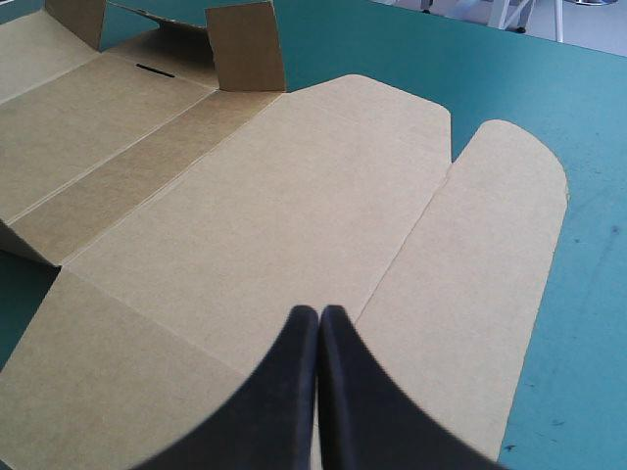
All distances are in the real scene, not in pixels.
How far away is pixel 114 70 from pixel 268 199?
30.6cm

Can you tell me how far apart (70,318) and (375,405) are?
0.288 meters

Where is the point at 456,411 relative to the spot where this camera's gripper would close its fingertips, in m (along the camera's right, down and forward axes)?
(0.080, 0.080, 0.153)

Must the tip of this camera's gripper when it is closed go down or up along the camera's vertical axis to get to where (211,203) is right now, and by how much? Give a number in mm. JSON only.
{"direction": "up", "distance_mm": 40}

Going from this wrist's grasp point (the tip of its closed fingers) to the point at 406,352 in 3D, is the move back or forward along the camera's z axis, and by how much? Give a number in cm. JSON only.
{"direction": "forward", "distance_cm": 17.8}

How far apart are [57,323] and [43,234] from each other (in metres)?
0.089

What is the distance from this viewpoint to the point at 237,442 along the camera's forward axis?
0.065 meters

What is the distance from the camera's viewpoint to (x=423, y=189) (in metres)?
0.417

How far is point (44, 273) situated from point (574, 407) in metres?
0.348

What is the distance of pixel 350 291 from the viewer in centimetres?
33.3

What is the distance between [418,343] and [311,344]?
8.91 inches

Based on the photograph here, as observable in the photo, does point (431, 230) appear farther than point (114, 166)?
No

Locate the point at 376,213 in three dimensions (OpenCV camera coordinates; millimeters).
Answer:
(52, 1, 392)

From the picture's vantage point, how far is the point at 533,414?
27.6 cm

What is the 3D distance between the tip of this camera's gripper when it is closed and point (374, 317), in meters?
0.204

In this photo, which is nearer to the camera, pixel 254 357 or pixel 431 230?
pixel 254 357

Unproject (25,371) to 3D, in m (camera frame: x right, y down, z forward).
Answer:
(-0.166, 0.093, 0.284)

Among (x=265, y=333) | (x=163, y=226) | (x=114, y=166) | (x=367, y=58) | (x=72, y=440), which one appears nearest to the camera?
(x=72, y=440)

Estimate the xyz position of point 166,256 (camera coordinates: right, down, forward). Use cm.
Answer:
(-10.6, 3.2, 35.1)

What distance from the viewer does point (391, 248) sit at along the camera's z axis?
364 mm

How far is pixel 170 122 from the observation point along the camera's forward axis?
1.600 ft

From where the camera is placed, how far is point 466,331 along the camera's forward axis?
31.4cm

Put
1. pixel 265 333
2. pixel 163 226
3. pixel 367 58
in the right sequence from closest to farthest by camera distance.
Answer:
pixel 265 333 → pixel 163 226 → pixel 367 58

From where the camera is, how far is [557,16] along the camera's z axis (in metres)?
1.886

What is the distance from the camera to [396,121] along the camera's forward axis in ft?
1.632

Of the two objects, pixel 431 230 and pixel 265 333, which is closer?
pixel 265 333

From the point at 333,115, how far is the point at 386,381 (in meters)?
0.438
